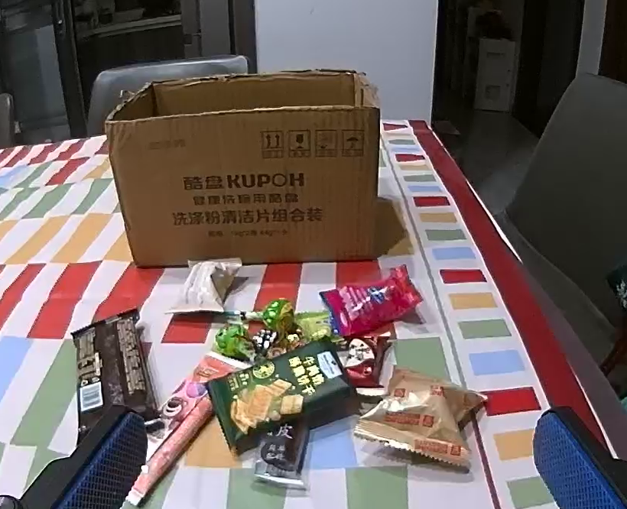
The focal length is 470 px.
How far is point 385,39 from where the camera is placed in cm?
142.6

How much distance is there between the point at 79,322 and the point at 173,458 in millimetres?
178

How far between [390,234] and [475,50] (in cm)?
340.0

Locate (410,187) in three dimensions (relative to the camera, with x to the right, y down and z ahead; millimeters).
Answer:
(119, -83, 573)

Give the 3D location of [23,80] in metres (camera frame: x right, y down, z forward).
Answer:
(-1.212, -0.725, 1.596)

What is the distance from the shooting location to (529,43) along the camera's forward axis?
3.062 m

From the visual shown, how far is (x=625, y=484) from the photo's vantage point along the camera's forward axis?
6.8 cm

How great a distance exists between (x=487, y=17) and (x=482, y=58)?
15.41 inches

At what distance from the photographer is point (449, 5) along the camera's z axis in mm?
3383

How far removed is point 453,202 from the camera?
537mm

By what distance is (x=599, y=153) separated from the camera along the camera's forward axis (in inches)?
27.57

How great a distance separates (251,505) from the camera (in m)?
0.239

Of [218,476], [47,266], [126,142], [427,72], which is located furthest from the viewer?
[427,72]

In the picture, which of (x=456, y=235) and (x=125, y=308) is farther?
(x=456, y=235)

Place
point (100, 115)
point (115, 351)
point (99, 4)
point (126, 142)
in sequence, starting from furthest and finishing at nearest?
point (99, 4)
point (100, 115)
point (126, 142)
point (115, 351)

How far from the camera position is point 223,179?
38.9 cm

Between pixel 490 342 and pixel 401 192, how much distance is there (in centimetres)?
26.6

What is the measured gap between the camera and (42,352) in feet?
1.128

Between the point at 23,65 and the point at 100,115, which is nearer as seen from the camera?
the point at 100,115

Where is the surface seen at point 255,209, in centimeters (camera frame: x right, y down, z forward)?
(-5.1, -3.9, 40.5)

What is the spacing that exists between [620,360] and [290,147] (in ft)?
1.345

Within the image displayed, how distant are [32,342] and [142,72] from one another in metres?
0.732
